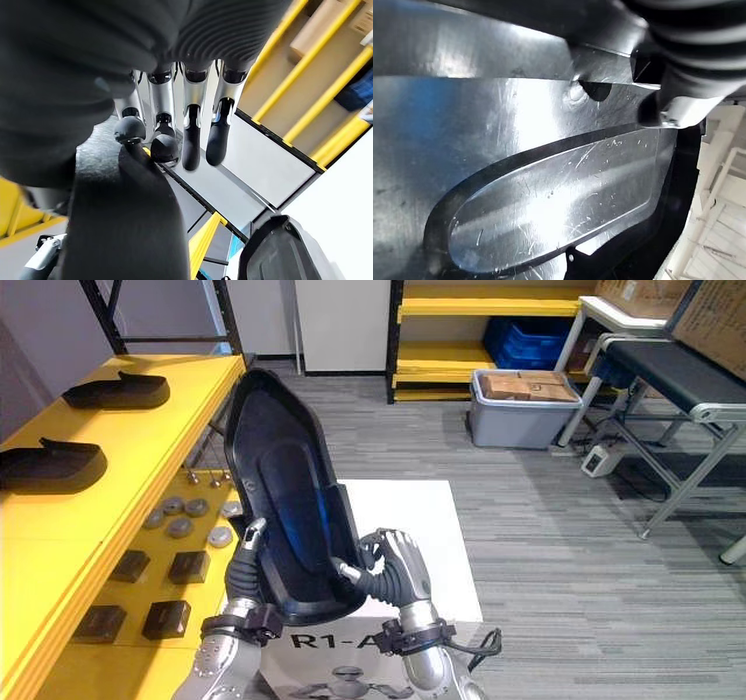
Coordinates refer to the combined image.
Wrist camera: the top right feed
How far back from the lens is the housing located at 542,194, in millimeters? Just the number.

119

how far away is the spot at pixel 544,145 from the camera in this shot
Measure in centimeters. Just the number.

10

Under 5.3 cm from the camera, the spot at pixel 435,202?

No.

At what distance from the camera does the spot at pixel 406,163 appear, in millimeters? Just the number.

66

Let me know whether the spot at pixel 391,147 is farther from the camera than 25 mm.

Yes.

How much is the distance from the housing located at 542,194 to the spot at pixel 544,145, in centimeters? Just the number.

4

